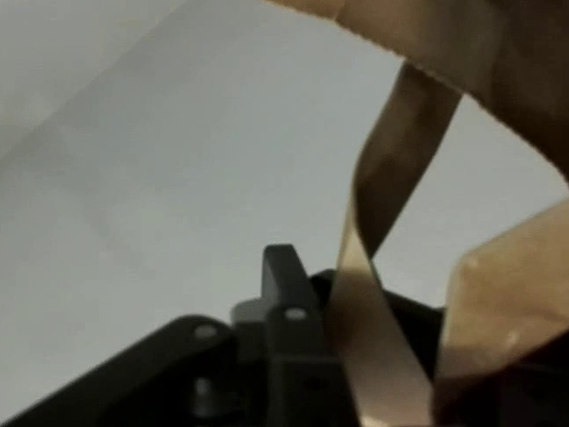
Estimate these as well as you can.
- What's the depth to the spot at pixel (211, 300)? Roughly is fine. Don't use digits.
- Twenty-six inches
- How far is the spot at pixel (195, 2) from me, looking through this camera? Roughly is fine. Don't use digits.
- Forty-two inches
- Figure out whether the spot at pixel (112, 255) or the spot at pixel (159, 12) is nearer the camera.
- The spot at pixel (112, 255)
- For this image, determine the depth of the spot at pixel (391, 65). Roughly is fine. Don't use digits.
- Twenty-nine inches
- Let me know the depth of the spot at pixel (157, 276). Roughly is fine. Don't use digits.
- Twenty-eight inches
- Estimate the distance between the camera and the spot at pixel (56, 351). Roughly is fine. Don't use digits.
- Twenty-eight inches
